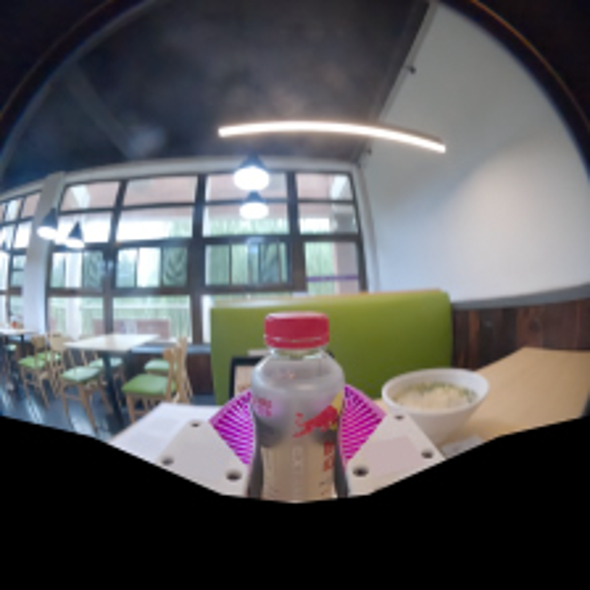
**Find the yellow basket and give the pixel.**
no yellow basket in this image

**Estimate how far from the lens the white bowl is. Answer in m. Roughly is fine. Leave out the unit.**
0.3

